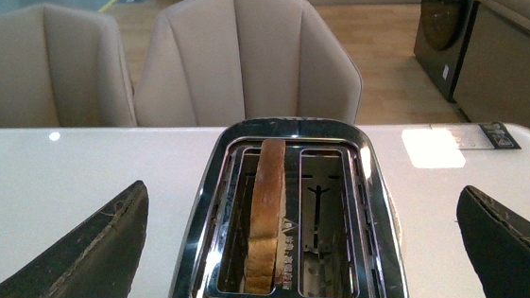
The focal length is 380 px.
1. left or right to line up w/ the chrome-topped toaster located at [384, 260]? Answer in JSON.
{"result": "right"}
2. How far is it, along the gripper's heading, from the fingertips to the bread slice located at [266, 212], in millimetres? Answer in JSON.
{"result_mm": 103}
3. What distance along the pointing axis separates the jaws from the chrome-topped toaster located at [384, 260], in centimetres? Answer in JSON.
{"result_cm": 9.0}
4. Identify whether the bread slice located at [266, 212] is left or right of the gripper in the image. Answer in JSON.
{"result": "left"}
